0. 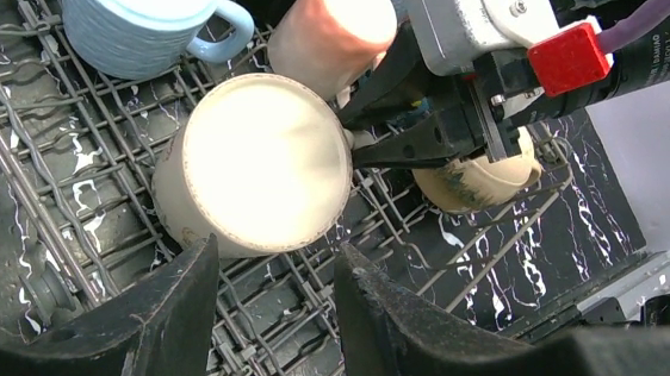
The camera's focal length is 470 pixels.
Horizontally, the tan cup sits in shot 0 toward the right.
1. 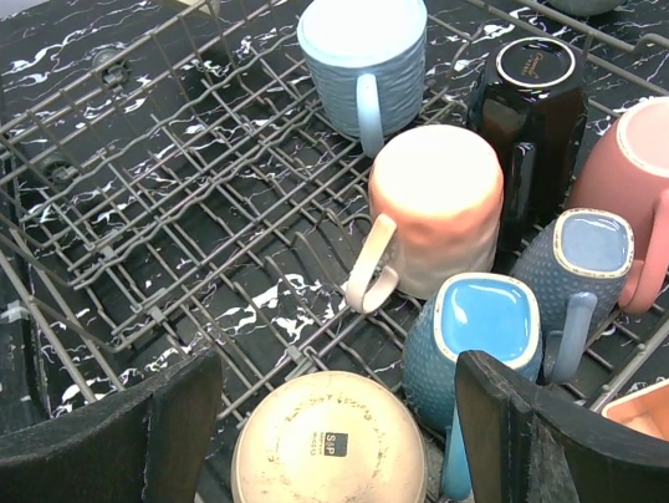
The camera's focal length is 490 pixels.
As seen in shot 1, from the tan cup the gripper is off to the left.
